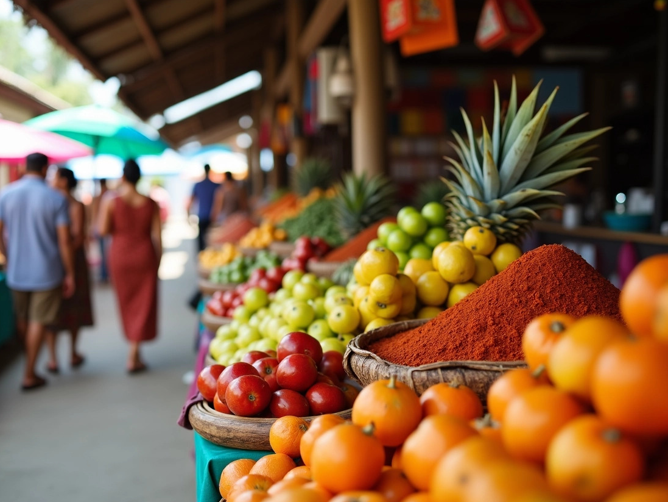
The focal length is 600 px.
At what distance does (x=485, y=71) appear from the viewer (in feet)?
35.2

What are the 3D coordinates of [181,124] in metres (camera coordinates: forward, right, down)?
(22.29, -5.68, -4.68)

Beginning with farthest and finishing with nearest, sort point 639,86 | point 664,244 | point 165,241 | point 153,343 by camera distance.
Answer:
point 165,241 > point 639,86 > point 153,343 > point 664,244

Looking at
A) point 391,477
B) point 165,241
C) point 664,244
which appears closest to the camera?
point 391,477

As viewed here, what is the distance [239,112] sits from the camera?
24.5 m

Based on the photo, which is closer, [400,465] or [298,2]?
[400,465]

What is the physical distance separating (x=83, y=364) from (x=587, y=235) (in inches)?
201

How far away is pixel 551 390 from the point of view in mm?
953

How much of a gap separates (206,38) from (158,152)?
6061mm

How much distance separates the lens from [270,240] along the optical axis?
5112 millimetres

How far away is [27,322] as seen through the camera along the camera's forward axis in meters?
4.89

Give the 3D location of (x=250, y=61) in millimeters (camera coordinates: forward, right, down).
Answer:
(16419, -2279, -5151)

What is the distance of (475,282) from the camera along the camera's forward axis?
2153 millimetres

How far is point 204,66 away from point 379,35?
9.97 metres

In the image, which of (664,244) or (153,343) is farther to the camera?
(153,343)

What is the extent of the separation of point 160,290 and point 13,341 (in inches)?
139

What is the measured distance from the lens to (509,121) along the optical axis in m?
2.28

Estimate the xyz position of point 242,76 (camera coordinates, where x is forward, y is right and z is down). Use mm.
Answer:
(17973, -2732, -5203)

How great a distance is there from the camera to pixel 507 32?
456 centimetres

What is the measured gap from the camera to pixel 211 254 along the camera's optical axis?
5.64 meters

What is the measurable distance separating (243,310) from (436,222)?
104cm

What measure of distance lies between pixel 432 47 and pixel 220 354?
9.56 feet

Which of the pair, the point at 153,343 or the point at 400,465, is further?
the point at 153,343
